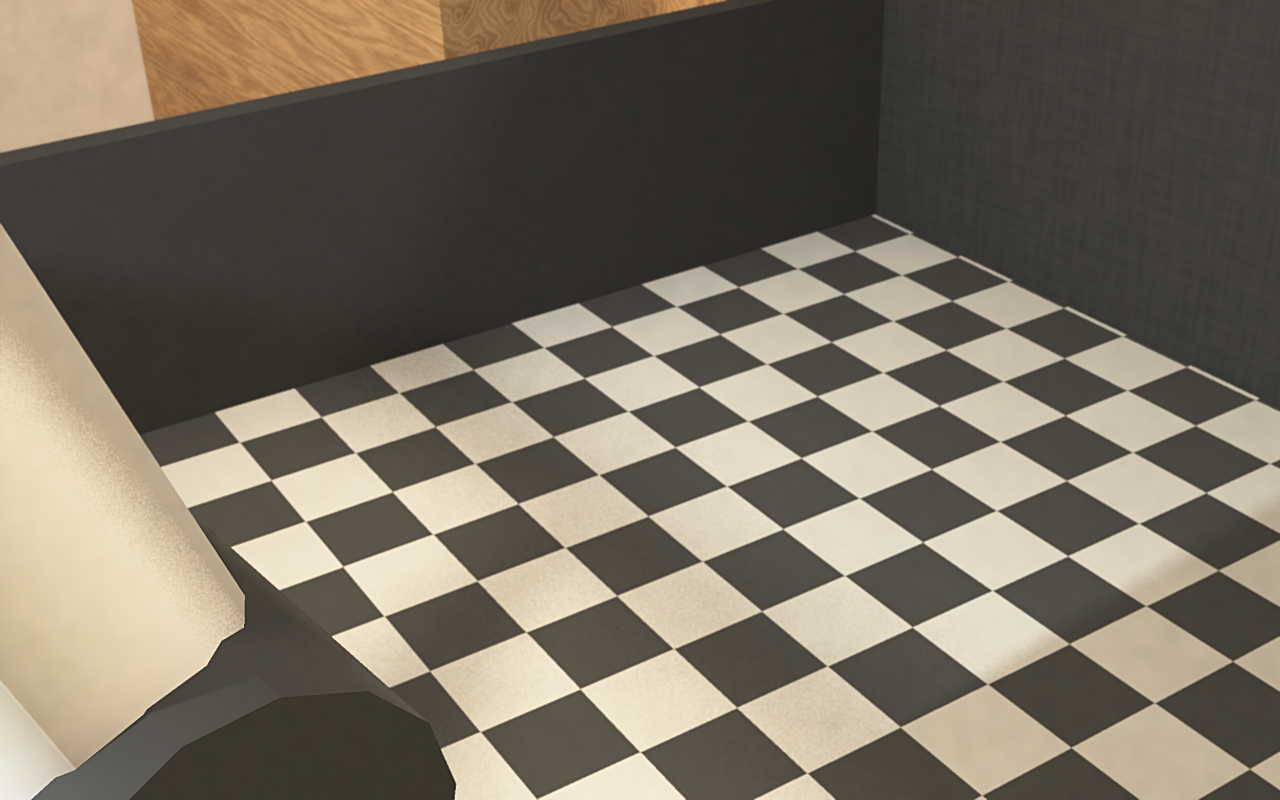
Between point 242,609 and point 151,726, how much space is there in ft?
0.14

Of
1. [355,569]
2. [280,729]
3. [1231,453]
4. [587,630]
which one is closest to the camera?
[280,729]

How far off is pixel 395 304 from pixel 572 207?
128 millimetres

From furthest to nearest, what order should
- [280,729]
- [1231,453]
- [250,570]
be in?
[1231,453] → [250,570] → [280,729]

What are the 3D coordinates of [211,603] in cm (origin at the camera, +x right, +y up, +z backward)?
(-9.1, -4.3, -33.6)

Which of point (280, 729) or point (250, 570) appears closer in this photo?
point (280, 729)

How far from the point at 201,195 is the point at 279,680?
57.6 cm

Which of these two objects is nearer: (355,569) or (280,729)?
(280,729)

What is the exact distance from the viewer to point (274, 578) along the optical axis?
2.510 feet

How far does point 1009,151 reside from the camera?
99.8 centimetres

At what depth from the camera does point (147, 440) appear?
88.6 cm

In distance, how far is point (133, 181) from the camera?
0.83m

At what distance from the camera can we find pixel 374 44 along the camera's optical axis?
119.3cm

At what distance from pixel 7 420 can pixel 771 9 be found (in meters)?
0.80

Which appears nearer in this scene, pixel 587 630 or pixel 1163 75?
pixel 587 630

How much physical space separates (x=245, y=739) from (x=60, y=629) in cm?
4.4

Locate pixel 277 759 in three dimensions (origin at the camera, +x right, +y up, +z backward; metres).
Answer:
(-0.075, -0.074, -0.326)

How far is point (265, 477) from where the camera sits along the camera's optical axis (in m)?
0.85

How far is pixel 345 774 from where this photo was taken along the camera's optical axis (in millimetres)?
340

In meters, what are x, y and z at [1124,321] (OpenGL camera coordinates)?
(0.292, 0.047, -0.956)

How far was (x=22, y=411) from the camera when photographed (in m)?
0.28

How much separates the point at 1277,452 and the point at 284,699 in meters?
0.66

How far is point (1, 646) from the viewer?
294mm
